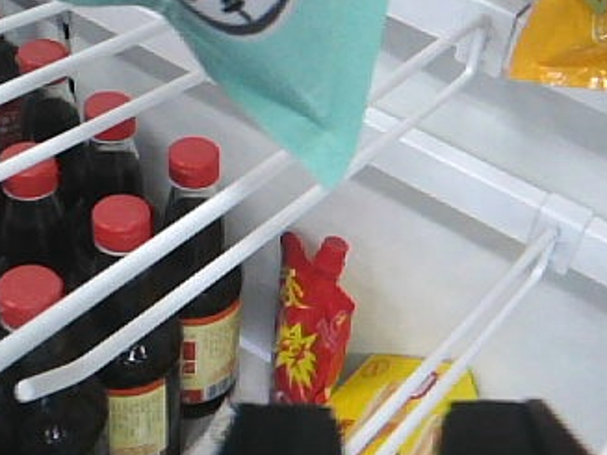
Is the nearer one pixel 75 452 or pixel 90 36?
pixel 75 452

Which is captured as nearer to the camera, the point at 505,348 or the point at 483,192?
the point at 483,192

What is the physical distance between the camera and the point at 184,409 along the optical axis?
682 millimetres

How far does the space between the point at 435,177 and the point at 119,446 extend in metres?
0.270

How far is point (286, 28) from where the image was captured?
0.548 feet

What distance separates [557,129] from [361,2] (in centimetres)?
34.0

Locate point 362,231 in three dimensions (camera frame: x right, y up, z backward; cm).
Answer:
(4.0, -0.2, -61.0)

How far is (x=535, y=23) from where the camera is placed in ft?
1.153

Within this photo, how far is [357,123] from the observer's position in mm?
174

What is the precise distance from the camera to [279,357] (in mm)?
671

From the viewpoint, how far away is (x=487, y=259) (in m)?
0.557

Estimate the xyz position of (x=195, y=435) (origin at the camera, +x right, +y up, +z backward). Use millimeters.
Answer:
(-77, -151, -677)

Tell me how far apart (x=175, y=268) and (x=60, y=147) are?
0.782ft

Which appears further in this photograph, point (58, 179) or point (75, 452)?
point (58, 179)

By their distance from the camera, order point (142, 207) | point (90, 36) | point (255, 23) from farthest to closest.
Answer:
point (90, 36) → point (142, 207) → point (255, 23)

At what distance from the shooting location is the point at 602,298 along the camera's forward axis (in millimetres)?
521

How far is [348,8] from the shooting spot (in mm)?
159

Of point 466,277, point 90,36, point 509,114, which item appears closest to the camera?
point 509,114

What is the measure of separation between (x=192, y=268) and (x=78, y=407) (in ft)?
0.379

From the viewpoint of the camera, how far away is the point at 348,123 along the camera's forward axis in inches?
6.86

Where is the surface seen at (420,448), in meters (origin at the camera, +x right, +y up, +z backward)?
(0.074, -0.140, -0.579)

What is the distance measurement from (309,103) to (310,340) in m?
0.474

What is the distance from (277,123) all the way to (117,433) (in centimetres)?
44.5
